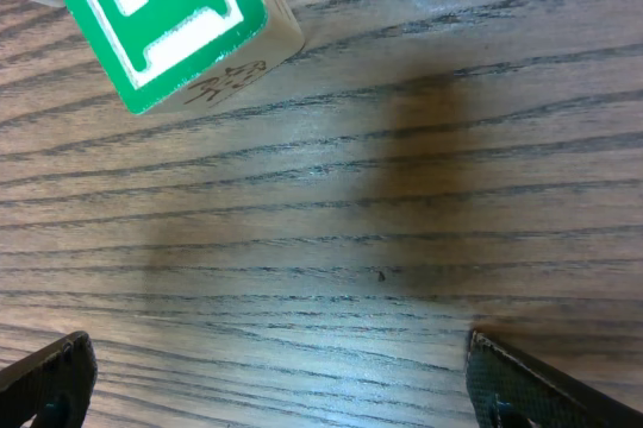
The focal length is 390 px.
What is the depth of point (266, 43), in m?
0.067
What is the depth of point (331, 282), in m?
0.102
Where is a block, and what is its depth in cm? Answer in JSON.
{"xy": [182, 49], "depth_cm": 6.3}
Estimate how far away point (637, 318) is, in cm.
8.6
